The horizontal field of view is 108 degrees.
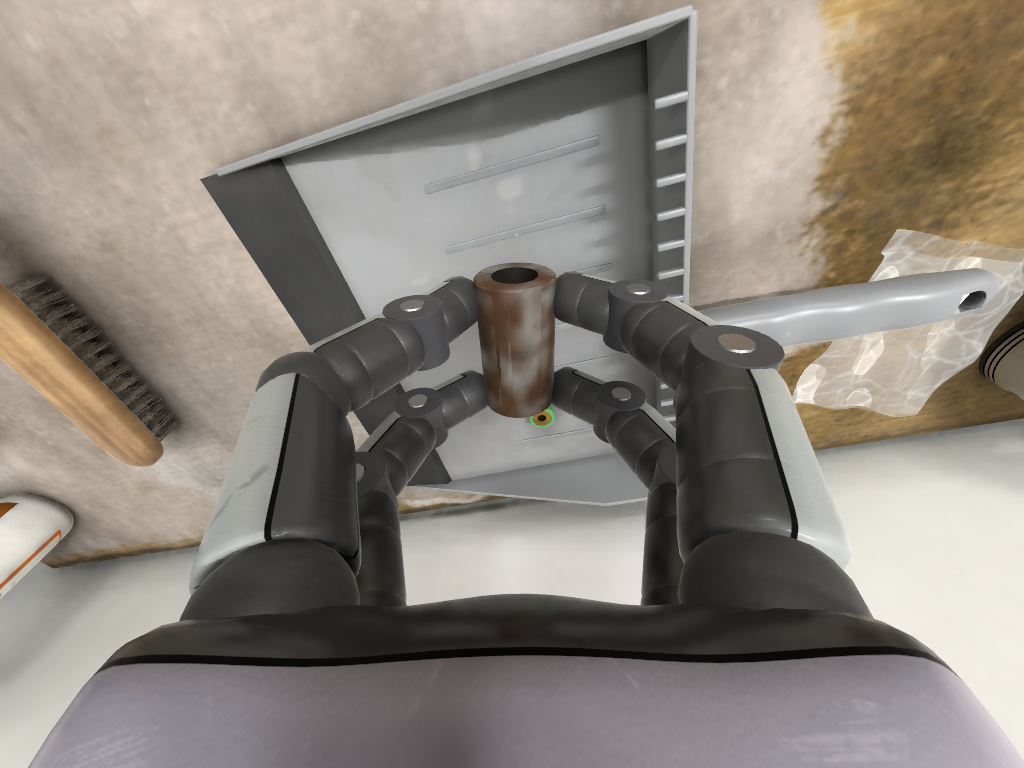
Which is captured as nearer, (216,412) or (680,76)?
(680,76)

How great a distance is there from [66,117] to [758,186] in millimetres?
325

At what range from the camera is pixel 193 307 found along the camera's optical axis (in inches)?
8.85

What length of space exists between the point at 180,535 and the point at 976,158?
0.64 meters

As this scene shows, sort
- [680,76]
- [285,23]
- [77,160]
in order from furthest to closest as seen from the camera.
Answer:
[77,160] → [285,23] → [680,76]

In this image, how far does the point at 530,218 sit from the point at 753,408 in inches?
6.34

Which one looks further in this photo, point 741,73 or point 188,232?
point 188,232

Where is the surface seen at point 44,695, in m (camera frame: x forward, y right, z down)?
(0.299, -0.373, 0.249)

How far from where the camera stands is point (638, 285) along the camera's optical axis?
0.10 m

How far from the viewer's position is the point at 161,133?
0.17 metres

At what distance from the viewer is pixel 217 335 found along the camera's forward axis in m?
0.24

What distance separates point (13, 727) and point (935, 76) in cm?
69.5

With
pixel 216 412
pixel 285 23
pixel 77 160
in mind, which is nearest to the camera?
pixel 285 23

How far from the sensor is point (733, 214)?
193 mm

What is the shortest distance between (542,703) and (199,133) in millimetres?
249

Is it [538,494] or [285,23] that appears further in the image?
[538,494]

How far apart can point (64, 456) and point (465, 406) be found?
1.271 ft

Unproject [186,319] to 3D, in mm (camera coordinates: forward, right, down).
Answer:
(230, -199, -40)

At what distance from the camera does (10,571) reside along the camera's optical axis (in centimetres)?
30.2

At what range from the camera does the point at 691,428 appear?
6.4 cm

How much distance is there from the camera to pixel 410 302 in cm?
10.3

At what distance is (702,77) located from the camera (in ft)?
0.53

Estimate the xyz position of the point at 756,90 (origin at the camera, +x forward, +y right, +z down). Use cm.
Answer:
(16.3, 10.7, -12.8)
